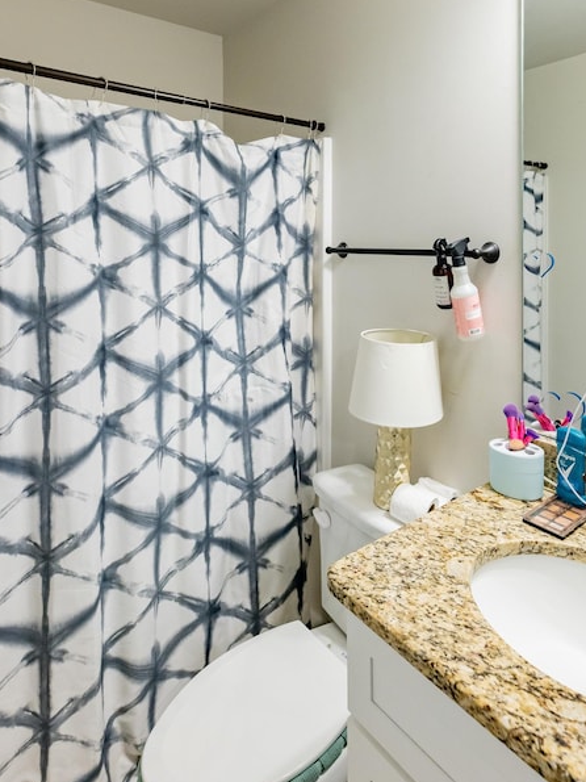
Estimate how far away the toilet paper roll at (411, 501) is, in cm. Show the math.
Endpoints: (389, 503), (440, 503)
Real size ≈ 12.4 cm
Size in the image = 440 - 389 = 51 px
Focal length ≈ 510 px
Distance = focal length · real size / size in the image = 510 · 12.4 / 51 = 124.0 cm
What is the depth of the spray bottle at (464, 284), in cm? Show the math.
Endpoints: (456, 240), (474, 339)
Real size ≈ 23.7 cm
Size in the image = √((474 - 456)² + (339 - 240)²) = 101 px
Distance = focal length · real size / size in the image = 510 · 23.7 / 101 = 119.7 cm
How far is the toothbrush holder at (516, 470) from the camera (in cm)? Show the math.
Endpoints: (507, 440), (507, 497)
Real size ≈ 12.3 cm
Size in the image = 497 - 440 = 57 px
Distance = focal length · real size / size in the image = 510 · 12.3 / 57 = 110.1 cm
